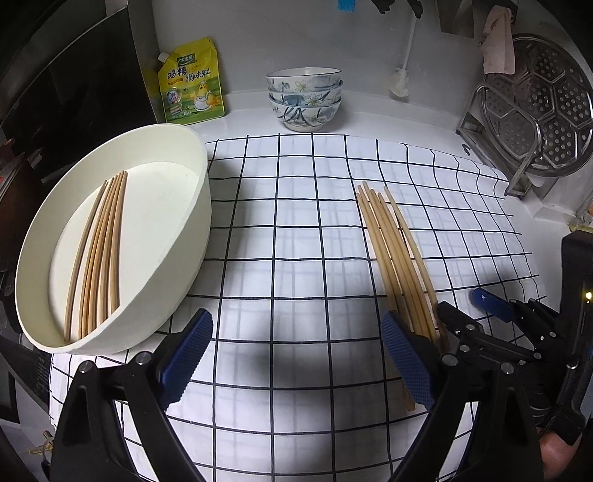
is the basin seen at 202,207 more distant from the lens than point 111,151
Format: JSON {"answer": false}
